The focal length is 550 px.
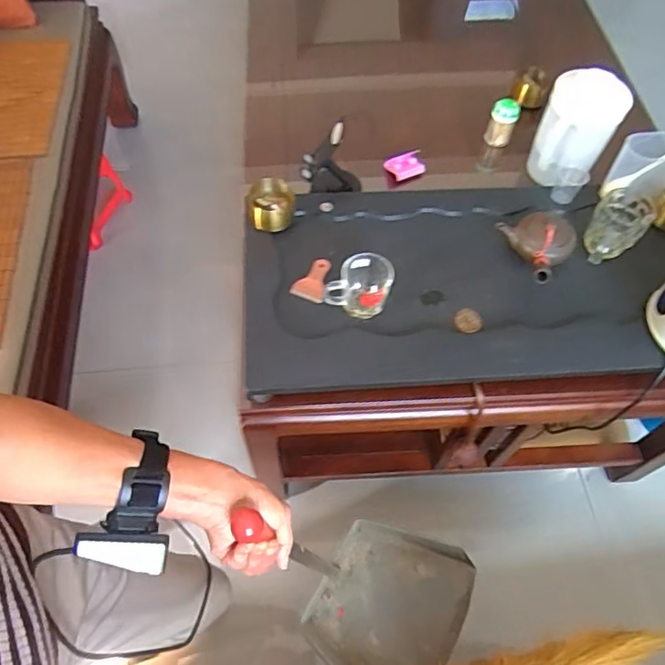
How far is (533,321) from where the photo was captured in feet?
2.70

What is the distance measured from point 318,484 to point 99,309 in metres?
0.76

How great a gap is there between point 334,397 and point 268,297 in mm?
211

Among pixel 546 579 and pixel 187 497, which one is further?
pixel 546 579

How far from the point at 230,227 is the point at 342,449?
0.88 meters

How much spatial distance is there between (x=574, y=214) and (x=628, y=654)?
2.241 ft

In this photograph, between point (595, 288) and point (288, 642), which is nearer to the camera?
point (595, 288)

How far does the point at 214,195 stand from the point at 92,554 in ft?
4.91

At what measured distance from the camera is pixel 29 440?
37.7cm

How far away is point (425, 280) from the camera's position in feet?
2.83

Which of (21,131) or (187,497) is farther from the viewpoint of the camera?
(21,131)

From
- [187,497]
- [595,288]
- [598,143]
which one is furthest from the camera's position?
[598,143]

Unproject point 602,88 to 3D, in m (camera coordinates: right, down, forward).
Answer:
(0.460, -0.416, 0.936)

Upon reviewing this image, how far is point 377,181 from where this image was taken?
103.5cm

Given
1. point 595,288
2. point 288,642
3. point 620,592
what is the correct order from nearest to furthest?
point 595,288 → point 620,592 → point 288,642

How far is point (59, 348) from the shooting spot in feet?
3.88

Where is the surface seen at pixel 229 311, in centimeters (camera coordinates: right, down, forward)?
(-28.0, -5.6, 149.7)

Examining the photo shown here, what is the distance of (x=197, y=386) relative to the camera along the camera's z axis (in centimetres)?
134.8

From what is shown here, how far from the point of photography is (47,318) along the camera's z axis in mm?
1121

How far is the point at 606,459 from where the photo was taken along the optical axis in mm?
1160

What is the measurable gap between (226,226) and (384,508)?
3.187ft

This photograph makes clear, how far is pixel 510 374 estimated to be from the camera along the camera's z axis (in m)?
0.78

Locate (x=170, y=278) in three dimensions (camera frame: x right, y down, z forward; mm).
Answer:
(-468, -157, 1588)
